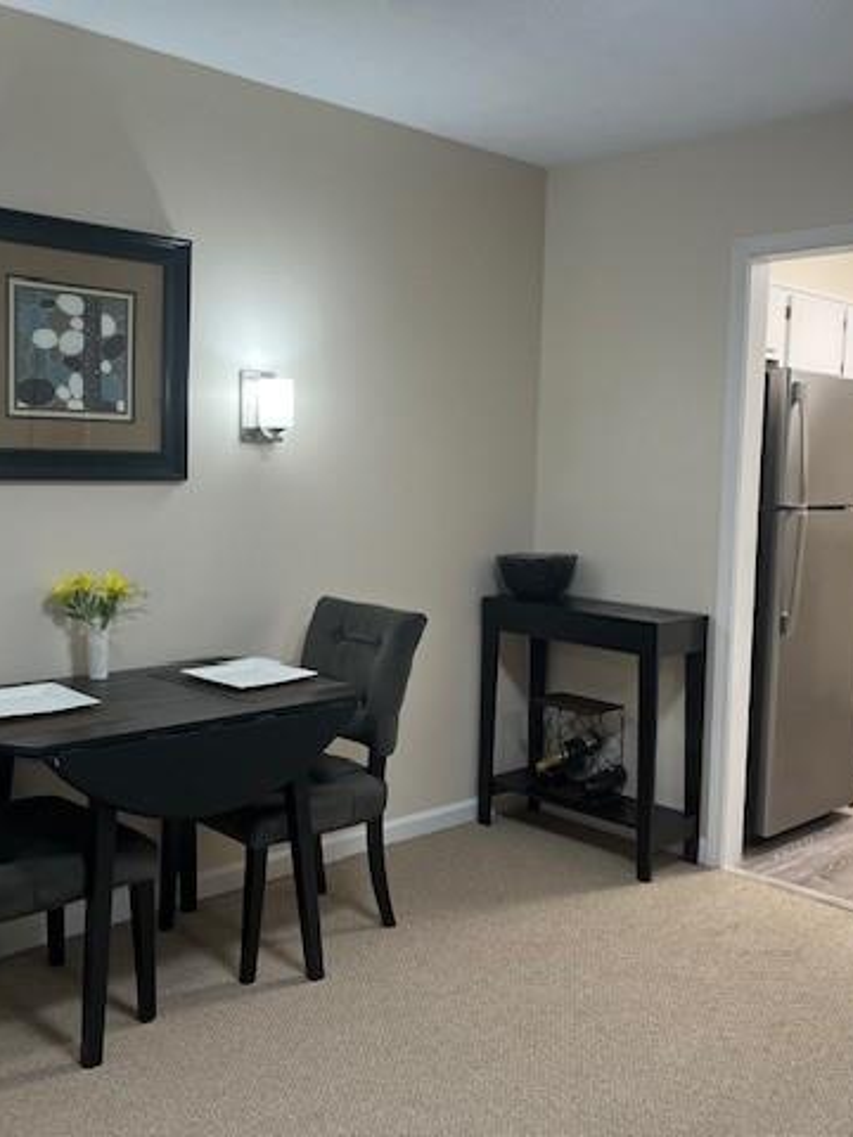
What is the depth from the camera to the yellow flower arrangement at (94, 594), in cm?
309.8
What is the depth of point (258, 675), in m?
3.211
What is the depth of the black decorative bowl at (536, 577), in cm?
416.4
